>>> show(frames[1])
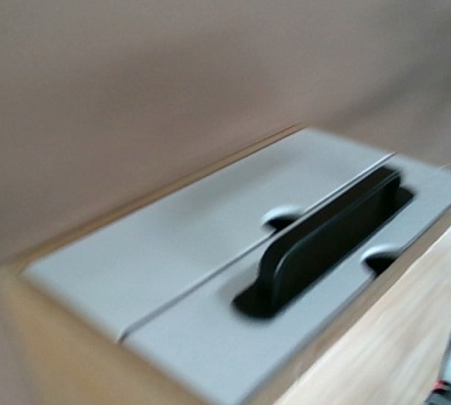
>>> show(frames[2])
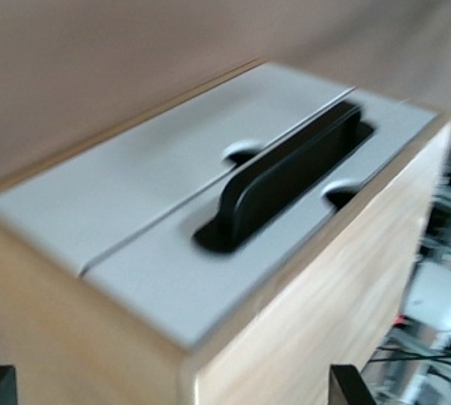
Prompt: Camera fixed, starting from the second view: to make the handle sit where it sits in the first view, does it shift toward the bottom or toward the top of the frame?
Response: toward the bottom

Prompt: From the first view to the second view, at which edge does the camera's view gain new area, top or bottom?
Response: bottom

